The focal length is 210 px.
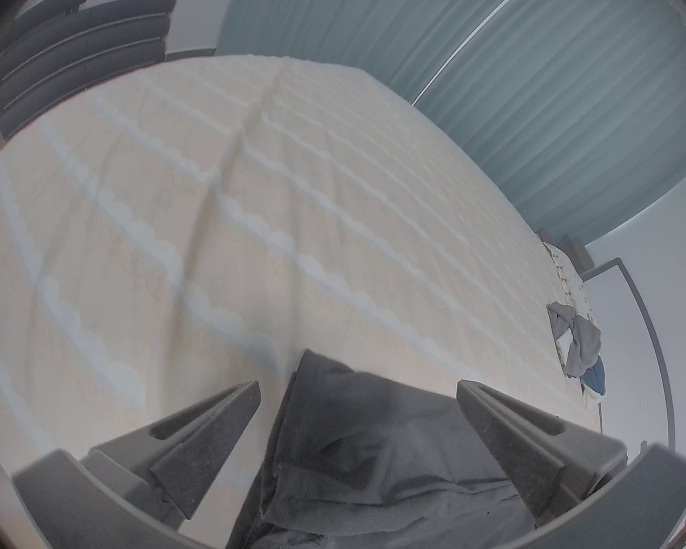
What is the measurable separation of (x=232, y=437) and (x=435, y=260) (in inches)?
11.00

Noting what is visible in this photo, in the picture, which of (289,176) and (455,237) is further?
(455,237)

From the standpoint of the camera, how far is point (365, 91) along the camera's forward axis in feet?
1.860

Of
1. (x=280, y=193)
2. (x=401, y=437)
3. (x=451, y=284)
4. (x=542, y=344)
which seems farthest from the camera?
(x=542, y=344)

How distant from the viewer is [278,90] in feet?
1.022

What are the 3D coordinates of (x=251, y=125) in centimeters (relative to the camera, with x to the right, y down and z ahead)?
(-11.7, -18.7, 22.9)

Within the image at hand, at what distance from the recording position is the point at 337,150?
28.8cm

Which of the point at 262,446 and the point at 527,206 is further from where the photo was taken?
the point at 527,206

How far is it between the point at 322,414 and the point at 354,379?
0.115ft

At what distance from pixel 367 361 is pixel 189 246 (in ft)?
0.521

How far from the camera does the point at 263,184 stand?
19.6 centimetres

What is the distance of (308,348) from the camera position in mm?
146

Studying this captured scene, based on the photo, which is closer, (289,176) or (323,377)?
(323,377)

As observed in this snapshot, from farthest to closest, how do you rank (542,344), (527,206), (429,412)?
(527,206)
(542,344)
(429,412)

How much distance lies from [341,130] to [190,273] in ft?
1.080

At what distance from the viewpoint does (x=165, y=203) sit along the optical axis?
0.460 feet

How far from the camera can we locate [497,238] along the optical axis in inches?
18.61

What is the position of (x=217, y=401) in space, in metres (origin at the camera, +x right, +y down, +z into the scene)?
(-0.049, 0.048, 0.068)

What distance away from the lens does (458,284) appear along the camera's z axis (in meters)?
0.277

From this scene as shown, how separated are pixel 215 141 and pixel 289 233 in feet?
0.474

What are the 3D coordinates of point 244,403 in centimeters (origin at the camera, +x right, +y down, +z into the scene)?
(-4.3, 5.5, 8.0)

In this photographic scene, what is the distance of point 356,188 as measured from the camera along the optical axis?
262mm

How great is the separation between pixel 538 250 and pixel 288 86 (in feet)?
3.908
